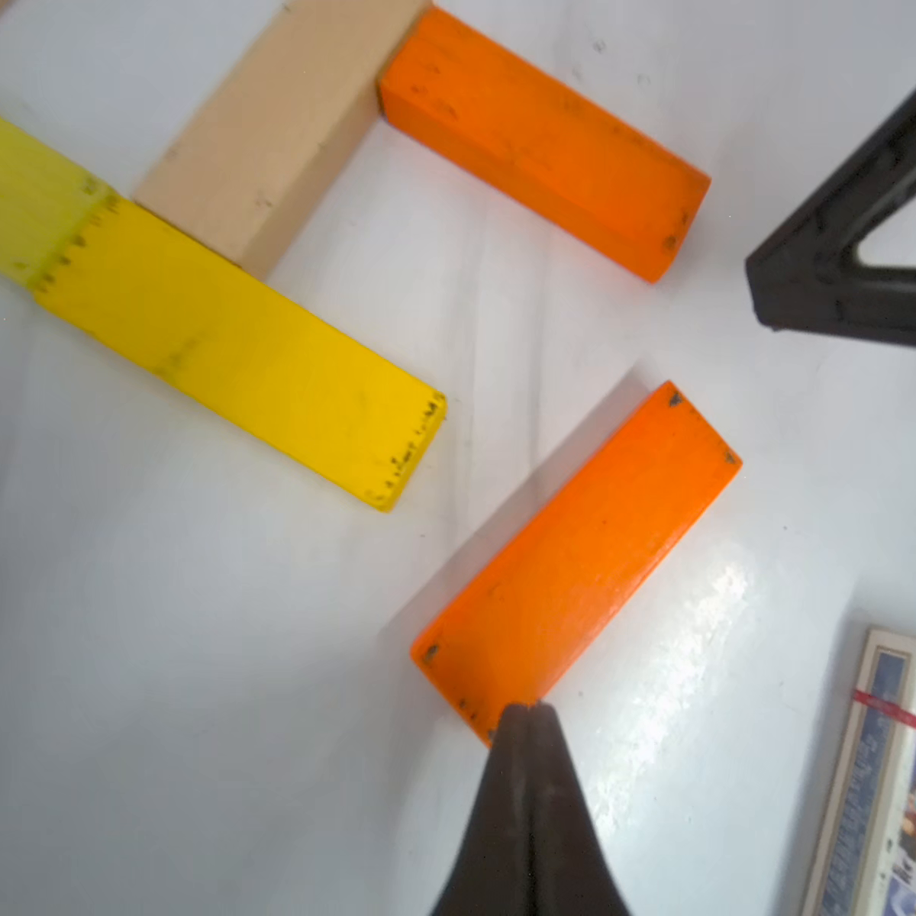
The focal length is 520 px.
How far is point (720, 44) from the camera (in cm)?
16.7
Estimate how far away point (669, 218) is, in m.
0.138
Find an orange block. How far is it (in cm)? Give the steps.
Pixel: (466, 97)
Opposite edges: (396, 55), (686, 232)
Apparent size = √((686 − 396)² + (232 − 55)²) = 340 px
Actual size ≈ 8.7 cm
Depth = focal length × actual size ÷ apparent size = 520 × 8.7 ÷ 340 = 13.3 cm
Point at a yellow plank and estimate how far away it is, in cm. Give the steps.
Pixel: (140, 284)
Opposite edges: (71, 244), (419, 457)
Apparent size = √((419 − 71)² + (457 − 244)²) = 408 px
Actual size ≈ 8.9 cm
Depth = focal length × actual size ÷ apparent size = 520 × 8.9 ÷ 408 = 11.3 cm
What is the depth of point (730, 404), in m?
0.148
